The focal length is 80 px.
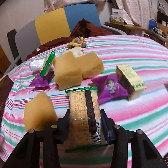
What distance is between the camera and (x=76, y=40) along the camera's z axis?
10.96 inches

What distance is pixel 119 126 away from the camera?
73 mm

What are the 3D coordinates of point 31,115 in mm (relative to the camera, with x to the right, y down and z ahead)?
(-88, 51, 103)

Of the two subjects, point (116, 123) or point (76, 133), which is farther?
point (116, 123)

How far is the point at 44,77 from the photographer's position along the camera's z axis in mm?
174

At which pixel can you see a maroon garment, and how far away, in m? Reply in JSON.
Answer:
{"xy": [87, 31], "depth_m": 0.641}

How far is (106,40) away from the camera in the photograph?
1.112ft

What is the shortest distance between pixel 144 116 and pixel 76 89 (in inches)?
5.23

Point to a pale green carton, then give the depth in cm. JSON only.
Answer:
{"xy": [131, 78], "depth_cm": 12.4}

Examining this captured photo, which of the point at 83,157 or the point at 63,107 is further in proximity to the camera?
the point at 63,107

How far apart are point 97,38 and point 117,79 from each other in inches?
13.47

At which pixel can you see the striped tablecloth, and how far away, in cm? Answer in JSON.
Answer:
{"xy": [138, 116], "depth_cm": 10.4}

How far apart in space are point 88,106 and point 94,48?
259 millimetres

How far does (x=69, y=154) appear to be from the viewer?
84mm

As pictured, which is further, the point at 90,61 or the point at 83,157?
the point at 90,61

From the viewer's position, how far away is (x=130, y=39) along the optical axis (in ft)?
1.121

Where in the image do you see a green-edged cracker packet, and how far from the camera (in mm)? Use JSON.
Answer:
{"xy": [84, 113], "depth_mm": 103}

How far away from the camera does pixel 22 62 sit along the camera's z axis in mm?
860

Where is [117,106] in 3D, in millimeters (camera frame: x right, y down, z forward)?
(59, 39, 126)

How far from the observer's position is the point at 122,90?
4.58 inches

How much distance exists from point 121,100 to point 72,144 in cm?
10.9
